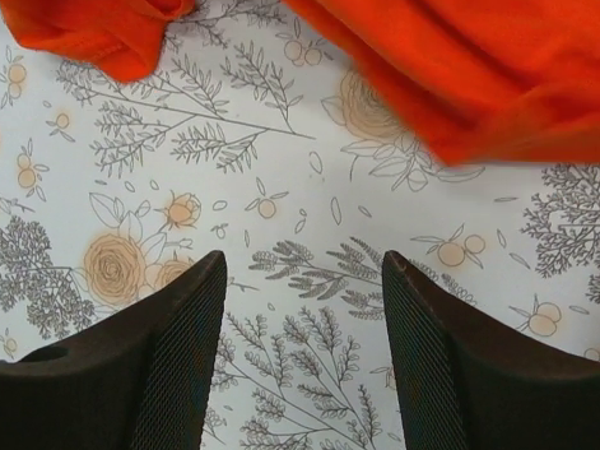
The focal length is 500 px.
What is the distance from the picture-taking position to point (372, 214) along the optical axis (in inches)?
9.06

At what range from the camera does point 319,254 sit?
24.0cm

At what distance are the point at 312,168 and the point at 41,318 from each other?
0.188 meters

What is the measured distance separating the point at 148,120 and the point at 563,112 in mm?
197

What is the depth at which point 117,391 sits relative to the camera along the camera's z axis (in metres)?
0.068

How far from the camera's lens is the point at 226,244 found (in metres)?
0.255

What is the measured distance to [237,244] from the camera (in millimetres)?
253

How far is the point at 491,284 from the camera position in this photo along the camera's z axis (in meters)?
0.217

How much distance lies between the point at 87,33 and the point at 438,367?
242 millimetres

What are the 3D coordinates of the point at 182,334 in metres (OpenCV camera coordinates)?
(-0.023, 0.021, 0.100)

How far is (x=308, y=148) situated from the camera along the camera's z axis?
23.7cm

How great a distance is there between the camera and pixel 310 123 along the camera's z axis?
0.235m

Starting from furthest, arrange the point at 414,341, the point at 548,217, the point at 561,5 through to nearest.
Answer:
1. the point at 548,217
2. the point at 561,5
3. the point at 414,341

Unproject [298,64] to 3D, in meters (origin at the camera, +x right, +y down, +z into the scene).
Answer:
(-0.001, -0.076, 0.234)

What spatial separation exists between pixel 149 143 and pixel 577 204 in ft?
0.675

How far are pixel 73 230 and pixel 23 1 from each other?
121mm

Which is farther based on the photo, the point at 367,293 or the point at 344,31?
the point at 367,293

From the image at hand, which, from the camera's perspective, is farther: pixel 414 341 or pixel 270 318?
pixel 270 318

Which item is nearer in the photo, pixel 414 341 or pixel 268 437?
pixel 414 341

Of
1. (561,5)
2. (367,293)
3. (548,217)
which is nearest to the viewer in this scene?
(561,5)

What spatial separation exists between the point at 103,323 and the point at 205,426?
0.199m

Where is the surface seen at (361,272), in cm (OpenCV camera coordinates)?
(2.9, 2.2, 23.5)

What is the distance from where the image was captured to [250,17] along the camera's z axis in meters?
0.239
